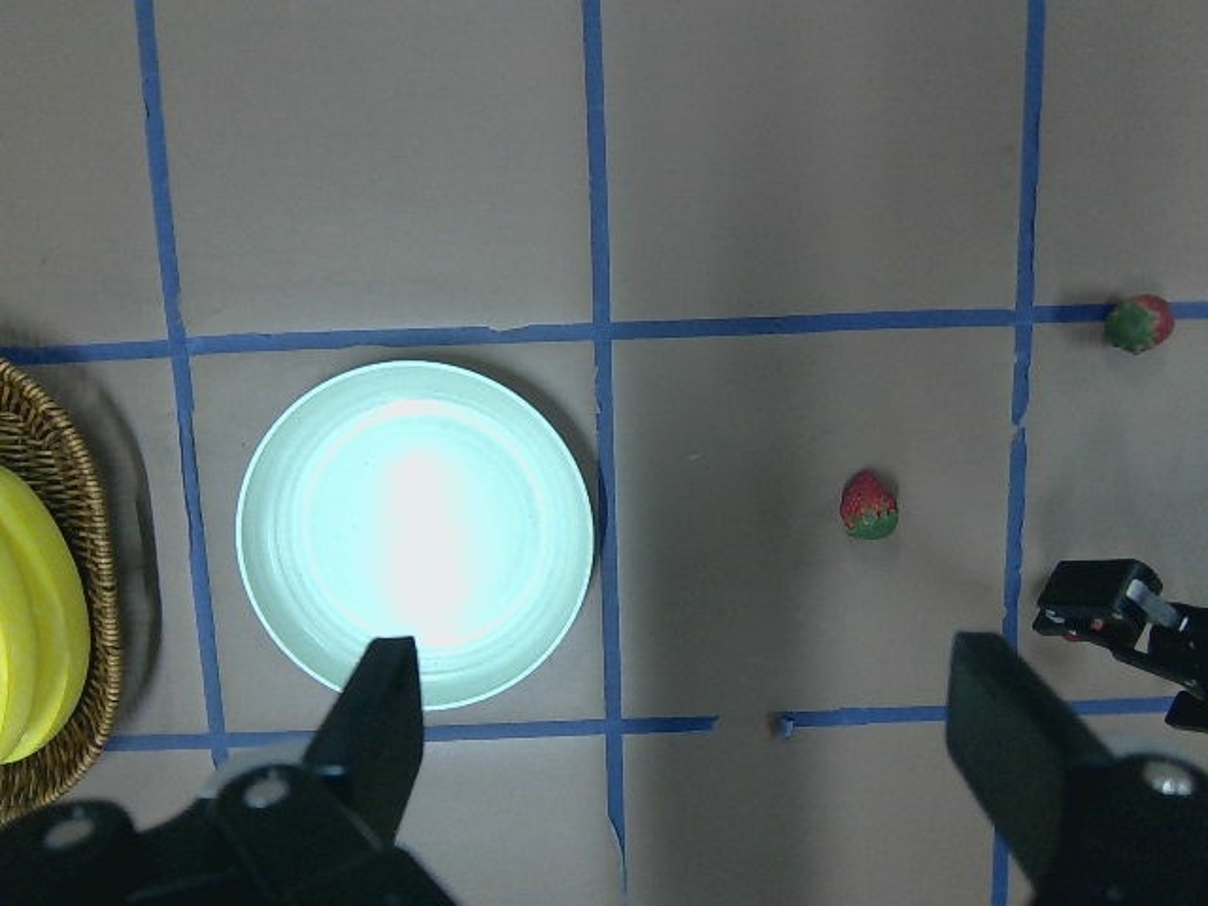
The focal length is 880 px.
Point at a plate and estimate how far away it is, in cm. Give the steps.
Position in the image: (412, 501)
Opposite edges: (240, 493), (589, 570)
Span in the image = √((589 - 240)² + (570 - 493)²) = 357 px
True span ≈ 19.7 cm
Distance from the camera = focal length · true span / span in the image = 880 · 19.7 / 357 = 48.6 cm
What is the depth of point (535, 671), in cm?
52.2
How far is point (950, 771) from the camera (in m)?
0.538
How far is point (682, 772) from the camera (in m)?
0.534
